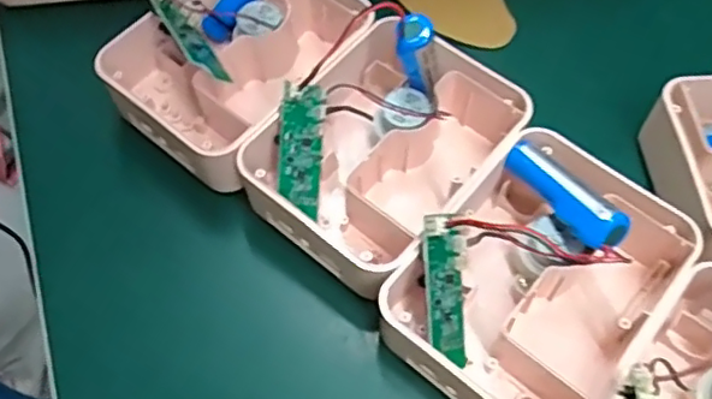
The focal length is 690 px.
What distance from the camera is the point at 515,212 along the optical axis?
355mm

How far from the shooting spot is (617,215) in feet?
0.962

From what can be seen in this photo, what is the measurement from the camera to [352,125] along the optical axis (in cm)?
38.7

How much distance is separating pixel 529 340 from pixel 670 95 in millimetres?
148

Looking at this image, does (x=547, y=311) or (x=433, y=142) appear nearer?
(x=547, y=311)

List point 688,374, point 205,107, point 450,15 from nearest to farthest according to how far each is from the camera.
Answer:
point 688,374, point 205,107, point 450,15

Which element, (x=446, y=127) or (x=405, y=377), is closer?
(x=405, y=377)

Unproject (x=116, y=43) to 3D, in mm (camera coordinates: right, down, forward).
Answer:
(-127, -83, 367)

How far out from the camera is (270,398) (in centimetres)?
32.4

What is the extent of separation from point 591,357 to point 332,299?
0.407ft

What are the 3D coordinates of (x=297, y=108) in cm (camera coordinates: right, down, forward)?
(-2.9, -4.5, 34.0)

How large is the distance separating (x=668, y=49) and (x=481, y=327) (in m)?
0.249

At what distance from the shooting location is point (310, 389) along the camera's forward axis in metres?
0.326

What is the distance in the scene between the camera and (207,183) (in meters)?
0.363

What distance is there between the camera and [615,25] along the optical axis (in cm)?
45.6

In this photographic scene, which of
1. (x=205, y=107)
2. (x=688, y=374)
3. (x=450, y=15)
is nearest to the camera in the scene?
(x=688, y=374)

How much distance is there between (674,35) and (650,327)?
0.808 feet

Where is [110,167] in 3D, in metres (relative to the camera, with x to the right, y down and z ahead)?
(-0.128, -0.017, 0.360)

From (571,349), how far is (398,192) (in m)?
0.118

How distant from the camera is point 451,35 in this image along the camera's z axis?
0.412 meters

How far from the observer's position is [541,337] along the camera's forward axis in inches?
12.59

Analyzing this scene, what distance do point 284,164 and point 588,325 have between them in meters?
0.165

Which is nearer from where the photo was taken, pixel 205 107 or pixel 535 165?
pixel 535 165
